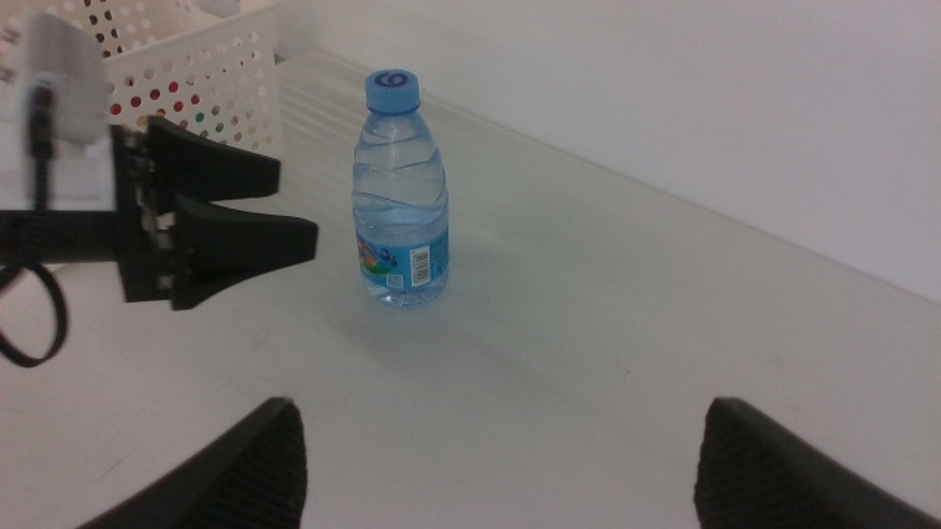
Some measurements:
1. To remove the part of the basket near [187, 58] from the shot by discarding one half, left or right, which half goes?
left
2. Suppose the photo fades out column by column, beginning on the right. Is the basket near [187, 58] gone before the middle of the picture?
no
